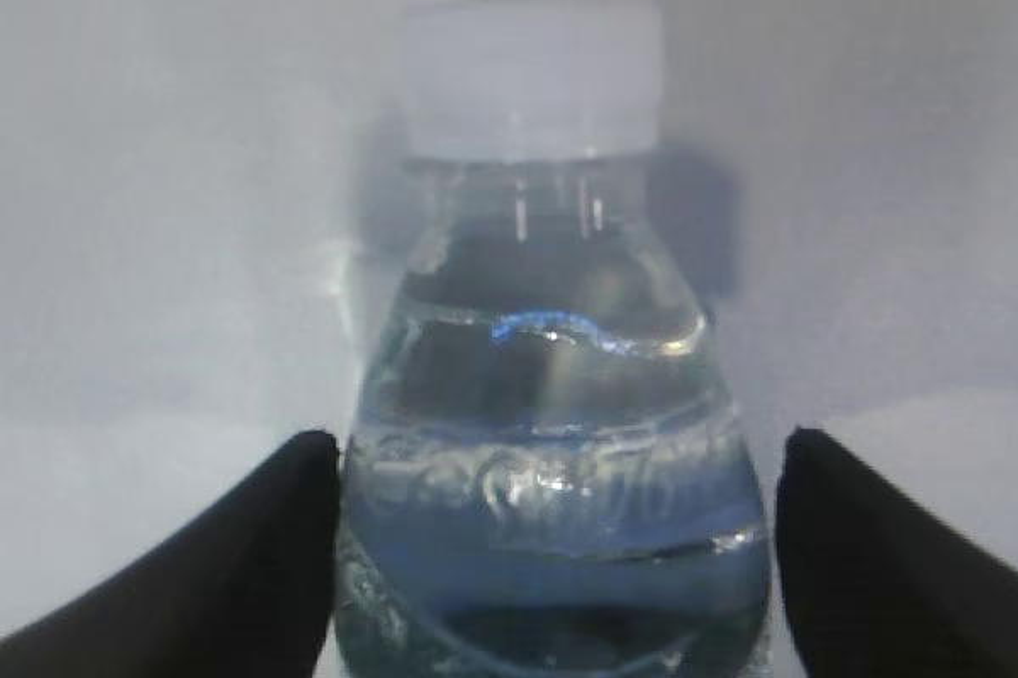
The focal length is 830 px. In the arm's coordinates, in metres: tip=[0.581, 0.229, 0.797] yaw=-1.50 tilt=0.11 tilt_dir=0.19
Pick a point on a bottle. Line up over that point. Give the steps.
Bottle: pixel (484, 594)
Going straight down, the gripper lands at: (558, 489)
Offset right in the picture ≈ -0.009 m
Offset up in the picture ≈ -0.003 m
Picture right, in the arm's axes = (cos(yaw), sin(yaw)) = (cos(-1.50), sin(-1.50)) = (0.071, -0.997)
Picture up, in the arm's axes = (-sin(yaw), cos(yaw)) = (0.997, 0.071)
Move = offset right * picture right + offset up * picture up = -0.009 * (0.071, -0.997) + (-0.003) * (0.997, 0.071) = (-0.004, 0.009) m
New position = tip + move = (0.581, 0.229) + (-0.004, 0.009) = (0.577, 0.238) m
Distance to move = sqrt((-0.004)^2 + 0.009^2) = 0.010 m
Lined up before the move (within 0.02 m)? 0.010 < 0.02, so yes
